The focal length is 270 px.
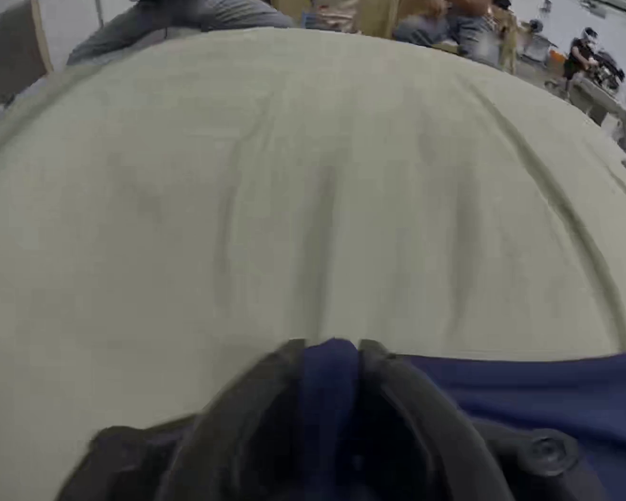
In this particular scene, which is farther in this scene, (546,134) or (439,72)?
(439,72)

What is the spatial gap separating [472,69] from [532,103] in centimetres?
16.8

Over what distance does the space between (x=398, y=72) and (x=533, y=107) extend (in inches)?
10.85

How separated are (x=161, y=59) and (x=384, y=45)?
1.554 feet

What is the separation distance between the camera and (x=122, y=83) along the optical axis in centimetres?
32.1

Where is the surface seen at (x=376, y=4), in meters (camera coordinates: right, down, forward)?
(0.328, -1.354, 1.047)

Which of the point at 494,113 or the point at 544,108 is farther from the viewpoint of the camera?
the point at 544,108

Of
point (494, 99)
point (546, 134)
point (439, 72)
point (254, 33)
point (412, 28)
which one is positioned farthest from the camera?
point (412, 28)

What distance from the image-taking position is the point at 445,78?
1.147 ft

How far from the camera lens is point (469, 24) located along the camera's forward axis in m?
0.739

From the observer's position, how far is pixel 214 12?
0.580 m

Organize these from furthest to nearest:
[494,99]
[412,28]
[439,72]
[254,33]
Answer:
[412,28] → [254,33] → [439,72] → [494,99]

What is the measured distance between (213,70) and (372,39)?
1.333 feet

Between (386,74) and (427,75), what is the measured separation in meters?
0.083

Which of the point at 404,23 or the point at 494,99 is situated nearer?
the point at 494,99

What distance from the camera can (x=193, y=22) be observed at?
0.614 m

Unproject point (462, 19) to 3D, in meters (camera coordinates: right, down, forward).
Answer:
(0.635, -0.996, 0.752)

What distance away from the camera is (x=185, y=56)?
0.385 m

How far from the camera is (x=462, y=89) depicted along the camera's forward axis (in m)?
0.327

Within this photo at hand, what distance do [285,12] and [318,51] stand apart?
1.243 meters

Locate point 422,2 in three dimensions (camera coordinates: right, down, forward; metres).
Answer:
(0.429, -1.010, 0.723)

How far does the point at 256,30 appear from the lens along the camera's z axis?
1.755 ft

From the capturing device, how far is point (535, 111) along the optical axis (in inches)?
12.77
